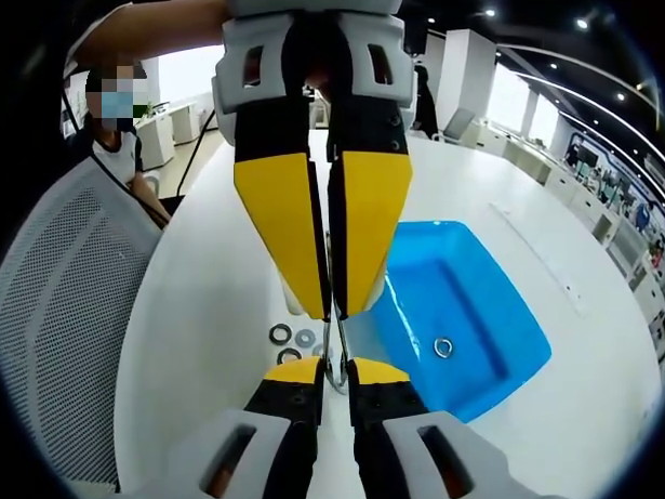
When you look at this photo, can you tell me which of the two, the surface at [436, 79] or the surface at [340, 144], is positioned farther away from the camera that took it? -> The surface at [436, 79]
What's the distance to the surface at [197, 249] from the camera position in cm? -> 23.4 cm
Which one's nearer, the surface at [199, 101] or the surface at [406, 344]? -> The surface at [406, 344]
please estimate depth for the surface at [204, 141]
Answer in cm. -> 306.2 cm
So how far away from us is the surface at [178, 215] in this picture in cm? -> 28.2 cm
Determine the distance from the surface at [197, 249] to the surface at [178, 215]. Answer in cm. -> 9.8 cm
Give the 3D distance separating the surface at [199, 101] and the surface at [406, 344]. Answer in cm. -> 460.5 cm
